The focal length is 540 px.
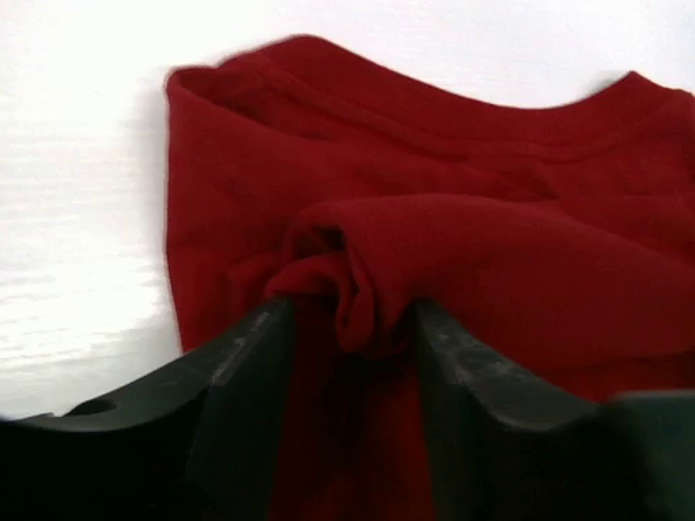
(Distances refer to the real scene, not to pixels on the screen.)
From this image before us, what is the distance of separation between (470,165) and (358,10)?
73 mm

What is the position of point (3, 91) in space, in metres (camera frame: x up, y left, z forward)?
(0.053, 0.108, 0.171)

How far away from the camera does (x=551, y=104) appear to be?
0.705ft

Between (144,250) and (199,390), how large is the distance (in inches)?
4.07

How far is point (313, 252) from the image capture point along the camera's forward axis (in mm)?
156

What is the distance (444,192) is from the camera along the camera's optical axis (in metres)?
0.187

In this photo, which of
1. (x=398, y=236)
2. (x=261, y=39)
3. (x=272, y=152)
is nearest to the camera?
(x=398, y=236)

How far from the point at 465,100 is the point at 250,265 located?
0.102 m

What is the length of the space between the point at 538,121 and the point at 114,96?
0.154 meters

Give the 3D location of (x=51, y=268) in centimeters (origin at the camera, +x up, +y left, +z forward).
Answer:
(-0.2, 9.2, 17.0)

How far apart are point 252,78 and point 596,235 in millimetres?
122

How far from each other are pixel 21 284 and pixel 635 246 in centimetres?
19.8

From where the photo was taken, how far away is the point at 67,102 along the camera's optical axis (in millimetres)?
175

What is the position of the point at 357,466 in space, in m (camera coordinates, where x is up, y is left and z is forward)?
(-0.061, -0.003, 0.159)

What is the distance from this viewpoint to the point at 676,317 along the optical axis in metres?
0.179

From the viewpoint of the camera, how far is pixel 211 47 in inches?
7.34

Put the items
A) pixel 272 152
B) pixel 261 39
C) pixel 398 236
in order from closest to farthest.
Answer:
pixel 398 236 < pixel 272 152 < pixel 261 39

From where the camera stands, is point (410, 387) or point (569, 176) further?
point (569, 176)

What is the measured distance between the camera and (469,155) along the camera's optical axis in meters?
0.194

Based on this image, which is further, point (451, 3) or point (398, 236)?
point (451, 3)

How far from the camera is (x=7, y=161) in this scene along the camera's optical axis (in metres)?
0.169

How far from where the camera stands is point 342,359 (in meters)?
0.158
